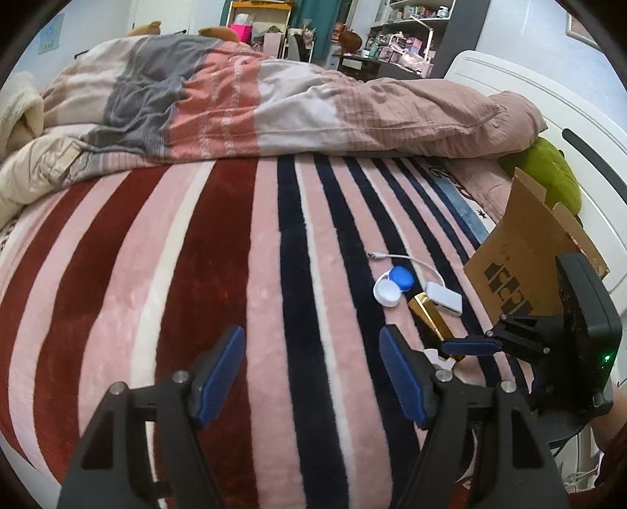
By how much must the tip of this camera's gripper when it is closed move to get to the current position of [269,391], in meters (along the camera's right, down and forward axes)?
(-0.032, 0.058, 0.027)

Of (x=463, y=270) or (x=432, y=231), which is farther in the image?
(x=432, y=231)

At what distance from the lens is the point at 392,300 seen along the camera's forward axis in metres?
0.229

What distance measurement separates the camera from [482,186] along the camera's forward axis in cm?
47.4

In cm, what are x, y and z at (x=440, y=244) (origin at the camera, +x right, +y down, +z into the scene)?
(19.7, -3.2, 33.2)

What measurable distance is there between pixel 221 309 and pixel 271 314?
44mm

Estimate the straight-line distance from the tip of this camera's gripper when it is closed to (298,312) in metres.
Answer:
0.079

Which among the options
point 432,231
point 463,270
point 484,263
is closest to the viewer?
point 484,263

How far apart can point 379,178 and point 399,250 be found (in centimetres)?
19.9

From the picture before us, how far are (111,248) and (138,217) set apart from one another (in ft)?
0.182

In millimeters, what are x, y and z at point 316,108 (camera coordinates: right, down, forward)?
(7, -284, 370)

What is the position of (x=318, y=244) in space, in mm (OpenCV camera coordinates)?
(6, -23, 270)

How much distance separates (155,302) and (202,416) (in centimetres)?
15.8

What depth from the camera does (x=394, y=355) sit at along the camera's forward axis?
0.308 ft

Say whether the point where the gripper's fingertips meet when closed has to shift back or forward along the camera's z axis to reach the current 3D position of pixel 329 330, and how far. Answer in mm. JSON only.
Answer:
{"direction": "forward", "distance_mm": 74}

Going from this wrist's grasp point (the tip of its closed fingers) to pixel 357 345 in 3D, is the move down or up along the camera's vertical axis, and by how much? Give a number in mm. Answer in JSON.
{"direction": "down", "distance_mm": 36}

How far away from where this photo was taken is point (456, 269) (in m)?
0.302

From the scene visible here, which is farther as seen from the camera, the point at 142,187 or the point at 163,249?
the point at 142,187

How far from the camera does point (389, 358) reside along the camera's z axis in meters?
0.098

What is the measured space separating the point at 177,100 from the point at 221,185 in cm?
20.2

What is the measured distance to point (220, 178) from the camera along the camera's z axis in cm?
31.9

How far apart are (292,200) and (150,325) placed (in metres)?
0.232

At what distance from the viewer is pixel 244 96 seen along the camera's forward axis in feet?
1.086

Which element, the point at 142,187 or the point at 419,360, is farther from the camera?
the point at 142,187

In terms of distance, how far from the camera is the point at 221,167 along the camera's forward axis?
0.340 metres

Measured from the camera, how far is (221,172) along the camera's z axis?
0.332 metres

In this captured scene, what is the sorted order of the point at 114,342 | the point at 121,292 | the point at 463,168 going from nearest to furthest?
the point at 114,342 < the point at 121,292 < the point at 463,168
